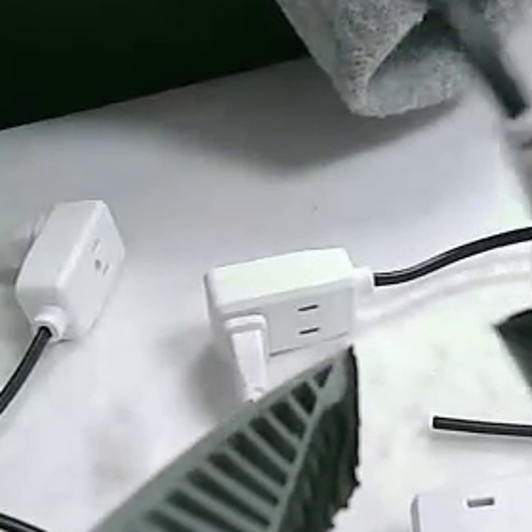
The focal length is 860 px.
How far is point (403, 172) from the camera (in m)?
0.316
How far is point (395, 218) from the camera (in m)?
0.298
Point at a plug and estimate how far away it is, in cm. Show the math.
Location: (75, 260)
Endpoints: (41, 324), (106, 204)
Size in pixels = √((106 - 41)² + (324 - 204)²) = 136 px
True size ≈ 4.4 cm
Distance from the camera = focal length × true size / size in pixels = 860 × 4.4 / 136 = 27.8 cm
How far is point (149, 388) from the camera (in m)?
0.248
